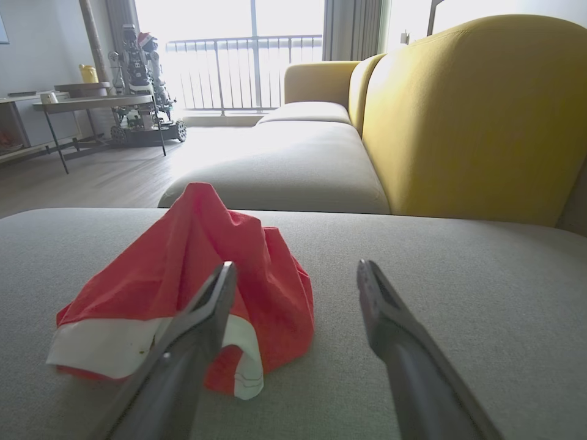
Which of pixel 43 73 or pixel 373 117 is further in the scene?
pixel 43 73

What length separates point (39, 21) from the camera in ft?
8.639

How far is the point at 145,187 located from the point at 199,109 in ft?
8.541

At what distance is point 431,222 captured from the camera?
48.0 cm

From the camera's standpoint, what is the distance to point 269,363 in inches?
8.82

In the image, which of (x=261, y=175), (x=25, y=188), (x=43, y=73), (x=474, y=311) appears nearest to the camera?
(x=474, y=311)

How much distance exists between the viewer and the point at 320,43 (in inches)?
141.94

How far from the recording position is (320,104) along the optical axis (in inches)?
93.36

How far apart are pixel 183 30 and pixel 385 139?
12.661 feet

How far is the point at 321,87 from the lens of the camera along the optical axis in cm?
273.2

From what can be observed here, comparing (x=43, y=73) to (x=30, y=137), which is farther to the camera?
(x=43, y=73)

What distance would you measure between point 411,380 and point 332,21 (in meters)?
3.952

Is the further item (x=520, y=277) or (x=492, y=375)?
(x=520, y=277)

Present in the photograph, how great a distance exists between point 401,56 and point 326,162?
0.367 meters

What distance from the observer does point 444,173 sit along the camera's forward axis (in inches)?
22.95

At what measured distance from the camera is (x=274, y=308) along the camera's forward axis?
0.228m

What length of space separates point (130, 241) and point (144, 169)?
2.007 metres

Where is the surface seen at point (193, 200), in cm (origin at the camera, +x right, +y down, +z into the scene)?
(-7.3, -1.4, 22.0)

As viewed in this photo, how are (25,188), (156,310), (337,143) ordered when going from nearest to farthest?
(156,310), (337,143), (25,188)

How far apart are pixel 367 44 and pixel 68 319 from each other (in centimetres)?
388.0

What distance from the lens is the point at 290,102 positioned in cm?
284.8

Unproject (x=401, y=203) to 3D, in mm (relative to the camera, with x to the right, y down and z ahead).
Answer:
(239, -35, 673)

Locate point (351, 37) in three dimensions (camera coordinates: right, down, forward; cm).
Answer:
(62.4, -197.1, 339.4)
